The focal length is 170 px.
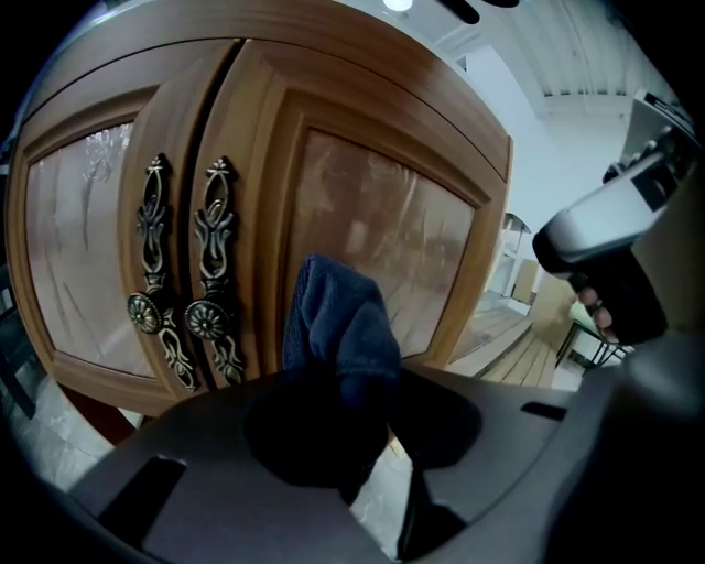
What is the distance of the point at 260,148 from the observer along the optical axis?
0.060 m

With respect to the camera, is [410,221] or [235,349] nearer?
[235,349]

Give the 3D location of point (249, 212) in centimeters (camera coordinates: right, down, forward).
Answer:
(-5.0, -3.3, 6.9)

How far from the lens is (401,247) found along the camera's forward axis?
0.122 m

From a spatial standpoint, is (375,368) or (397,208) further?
(397,208)

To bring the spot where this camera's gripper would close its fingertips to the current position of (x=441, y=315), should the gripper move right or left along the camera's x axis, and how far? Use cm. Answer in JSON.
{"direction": "right", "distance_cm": 9.3}

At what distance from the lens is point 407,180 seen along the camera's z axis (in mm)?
104

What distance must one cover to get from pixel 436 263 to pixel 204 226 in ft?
0.556

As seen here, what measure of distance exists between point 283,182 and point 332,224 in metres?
0.035

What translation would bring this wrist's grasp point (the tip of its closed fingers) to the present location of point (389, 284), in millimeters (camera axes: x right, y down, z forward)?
(20, -51, 19)

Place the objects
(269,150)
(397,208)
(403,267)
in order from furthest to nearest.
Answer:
(403,267), (397,208), (269,150)

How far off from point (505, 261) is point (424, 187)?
79.61 inches

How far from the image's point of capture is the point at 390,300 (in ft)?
0.443

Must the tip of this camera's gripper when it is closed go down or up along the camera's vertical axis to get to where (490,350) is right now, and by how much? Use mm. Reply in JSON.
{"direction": "down", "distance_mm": 286}

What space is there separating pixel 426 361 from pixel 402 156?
0.742 feet

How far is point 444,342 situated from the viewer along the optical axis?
0.196 meters

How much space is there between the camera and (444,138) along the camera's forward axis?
0.095 m

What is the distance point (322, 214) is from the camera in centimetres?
9.0

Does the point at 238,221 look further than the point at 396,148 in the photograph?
No

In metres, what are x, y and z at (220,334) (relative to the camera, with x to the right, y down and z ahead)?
(-0.067, 0.027, 0.068)

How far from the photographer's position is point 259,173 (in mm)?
65

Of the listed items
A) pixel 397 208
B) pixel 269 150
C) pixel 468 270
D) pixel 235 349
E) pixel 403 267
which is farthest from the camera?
pixel 468 270

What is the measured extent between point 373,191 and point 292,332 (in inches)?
3.93

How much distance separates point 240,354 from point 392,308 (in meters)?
0.119

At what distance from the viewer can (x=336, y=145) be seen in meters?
0.079

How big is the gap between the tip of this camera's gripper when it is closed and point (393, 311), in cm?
4.9

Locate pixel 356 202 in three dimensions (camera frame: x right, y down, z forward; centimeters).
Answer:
(0.1, -4.8, 9.6)
